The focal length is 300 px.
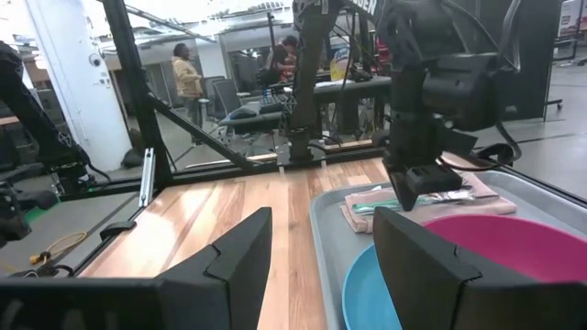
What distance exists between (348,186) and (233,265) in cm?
51.2

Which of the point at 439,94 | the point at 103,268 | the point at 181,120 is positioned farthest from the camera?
the point at 181,120

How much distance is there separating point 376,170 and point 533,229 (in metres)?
0.36

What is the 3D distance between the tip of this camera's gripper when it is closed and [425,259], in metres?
0.04

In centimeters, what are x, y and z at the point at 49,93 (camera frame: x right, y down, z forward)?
(-278.7, -83.7, 336.2)

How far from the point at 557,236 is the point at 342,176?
406 millimetres

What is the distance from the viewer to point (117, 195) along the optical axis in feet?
2.48

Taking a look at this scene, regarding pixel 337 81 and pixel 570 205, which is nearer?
pixel 570 205

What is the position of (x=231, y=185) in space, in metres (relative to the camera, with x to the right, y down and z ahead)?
(-0.152, 0.047, 0.726)

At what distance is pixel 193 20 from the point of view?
4058 millimetres

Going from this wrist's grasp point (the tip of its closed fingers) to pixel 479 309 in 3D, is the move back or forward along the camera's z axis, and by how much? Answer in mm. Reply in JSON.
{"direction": "back", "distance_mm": 55}

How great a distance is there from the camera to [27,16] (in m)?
3.05

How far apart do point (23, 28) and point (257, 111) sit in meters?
3.42

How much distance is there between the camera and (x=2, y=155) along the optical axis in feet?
9.46

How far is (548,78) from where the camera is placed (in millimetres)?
3136

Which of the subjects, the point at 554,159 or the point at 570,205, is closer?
the point at 570,205

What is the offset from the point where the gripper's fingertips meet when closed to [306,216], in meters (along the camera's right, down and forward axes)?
(0.012, 0.070, 0.414)

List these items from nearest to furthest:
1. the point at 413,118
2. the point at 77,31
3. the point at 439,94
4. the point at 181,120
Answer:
the point at 439,94 → the point at 413,118 → the point at 181,120 → the point at 77,31

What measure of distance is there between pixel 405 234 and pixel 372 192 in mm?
471

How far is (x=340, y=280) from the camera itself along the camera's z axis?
36.0cm

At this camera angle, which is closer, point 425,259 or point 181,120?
point 425,259

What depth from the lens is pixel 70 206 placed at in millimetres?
729

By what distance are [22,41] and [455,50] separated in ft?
14.43

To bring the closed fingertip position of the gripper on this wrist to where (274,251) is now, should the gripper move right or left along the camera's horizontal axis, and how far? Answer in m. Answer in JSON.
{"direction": "left", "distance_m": 0.039}

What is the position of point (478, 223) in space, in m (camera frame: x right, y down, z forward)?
(0.221, 0.068, 0.354)

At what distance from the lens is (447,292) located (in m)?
0.06

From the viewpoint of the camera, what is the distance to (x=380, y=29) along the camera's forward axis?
37.1 cm
